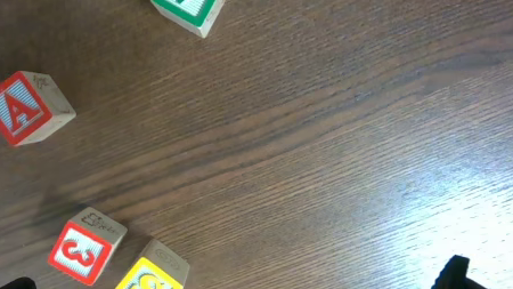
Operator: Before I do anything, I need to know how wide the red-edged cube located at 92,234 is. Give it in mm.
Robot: It measures about 30 mm.
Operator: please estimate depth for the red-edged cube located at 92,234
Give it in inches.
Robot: 8 in.
